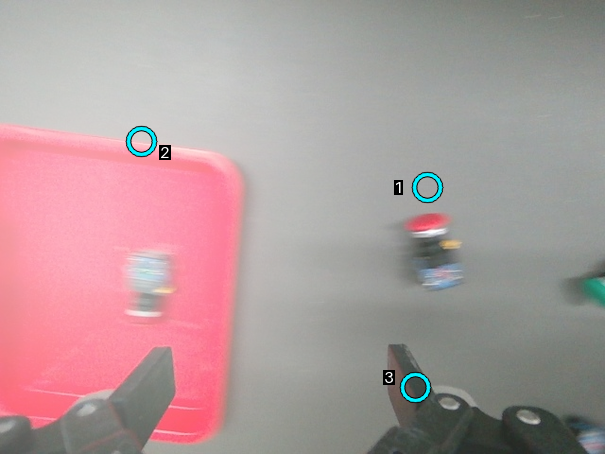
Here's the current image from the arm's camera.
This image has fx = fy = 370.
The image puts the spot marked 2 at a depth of 38cm.
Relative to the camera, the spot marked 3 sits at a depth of 12cm.
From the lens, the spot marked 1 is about 38cm away.
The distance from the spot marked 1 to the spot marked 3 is 30cm.
